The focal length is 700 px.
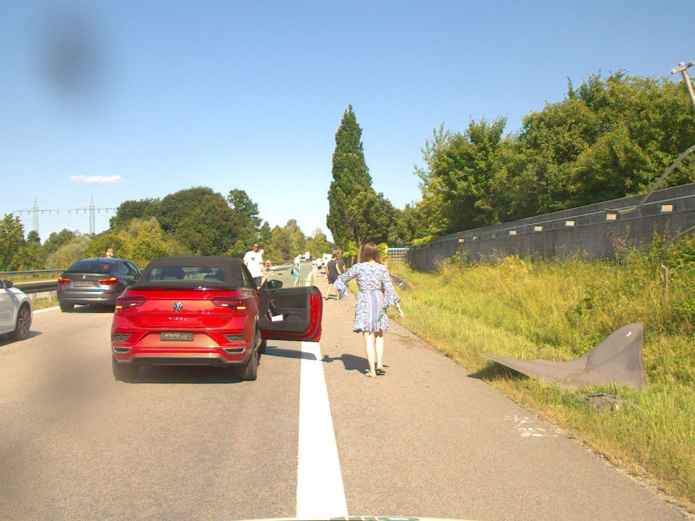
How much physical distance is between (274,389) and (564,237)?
46.0ft

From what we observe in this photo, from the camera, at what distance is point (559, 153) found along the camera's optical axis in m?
23.9

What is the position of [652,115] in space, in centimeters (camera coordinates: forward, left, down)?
(1728, -741, -336)

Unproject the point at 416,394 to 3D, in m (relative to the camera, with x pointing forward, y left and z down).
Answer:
(8.13, -0.79, 1.48)

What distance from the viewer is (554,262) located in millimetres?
20162

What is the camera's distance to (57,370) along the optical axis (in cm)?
942

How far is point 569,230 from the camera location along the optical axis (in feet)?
64.5

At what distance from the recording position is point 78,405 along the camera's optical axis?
7258 mm

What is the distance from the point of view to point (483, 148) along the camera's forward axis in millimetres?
32429

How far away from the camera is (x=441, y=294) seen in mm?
26397

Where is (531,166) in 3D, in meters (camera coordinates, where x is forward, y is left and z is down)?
(22.83, -5.92, -2.91)

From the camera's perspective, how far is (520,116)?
24.2 metres

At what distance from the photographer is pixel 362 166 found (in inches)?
2610

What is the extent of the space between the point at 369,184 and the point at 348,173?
8.55ft

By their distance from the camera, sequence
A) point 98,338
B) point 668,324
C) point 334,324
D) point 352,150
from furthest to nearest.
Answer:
1. point 352,150
2. point 334,324
3. point 98,338
4. point 668,324

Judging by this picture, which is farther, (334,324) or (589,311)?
(334,324)

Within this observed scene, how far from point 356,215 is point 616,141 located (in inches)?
1458

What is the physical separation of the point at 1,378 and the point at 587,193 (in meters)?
17.1

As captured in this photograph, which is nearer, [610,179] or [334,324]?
[334,324]

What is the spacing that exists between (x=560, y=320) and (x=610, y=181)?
7.50 metres

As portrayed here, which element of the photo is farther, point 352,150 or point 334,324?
point 352,150

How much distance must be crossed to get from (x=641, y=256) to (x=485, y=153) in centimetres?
1907

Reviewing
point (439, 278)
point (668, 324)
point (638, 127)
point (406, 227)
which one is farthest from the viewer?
point (406, 227)
